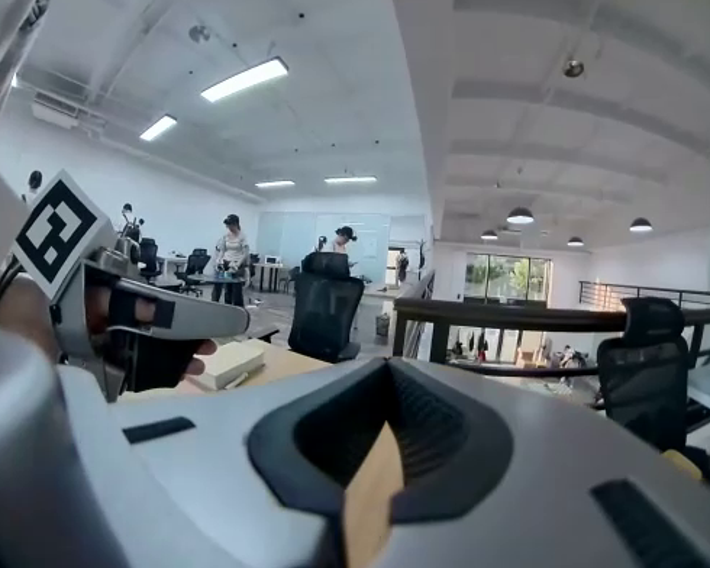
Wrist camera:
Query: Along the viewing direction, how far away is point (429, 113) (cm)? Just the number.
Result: 111.5
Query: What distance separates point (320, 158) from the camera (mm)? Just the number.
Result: 4991
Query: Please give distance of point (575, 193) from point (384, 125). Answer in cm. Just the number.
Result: 493.1
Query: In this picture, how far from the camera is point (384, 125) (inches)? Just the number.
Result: 135.3
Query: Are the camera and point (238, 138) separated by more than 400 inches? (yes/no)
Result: no
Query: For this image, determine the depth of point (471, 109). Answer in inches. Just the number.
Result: 95.6
